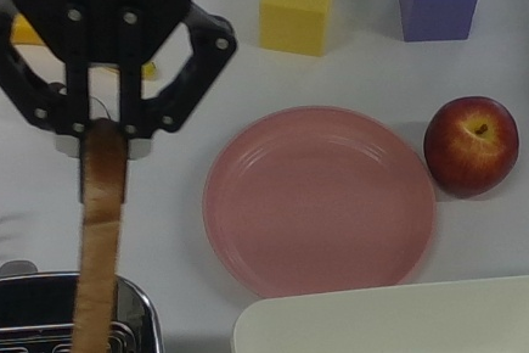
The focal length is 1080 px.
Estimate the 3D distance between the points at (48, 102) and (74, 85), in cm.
2.1
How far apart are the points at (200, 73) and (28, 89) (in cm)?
8.2
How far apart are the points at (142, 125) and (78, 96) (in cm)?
3.6
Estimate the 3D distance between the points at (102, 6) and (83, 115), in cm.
5.4
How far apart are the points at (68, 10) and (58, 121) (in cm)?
6.1
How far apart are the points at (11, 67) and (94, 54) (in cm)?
3.9
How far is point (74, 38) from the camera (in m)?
0.50
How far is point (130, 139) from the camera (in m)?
0.54
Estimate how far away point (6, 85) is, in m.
0.52
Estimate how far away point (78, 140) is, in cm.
53.7
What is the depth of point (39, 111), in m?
0.52
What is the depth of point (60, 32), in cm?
49.9
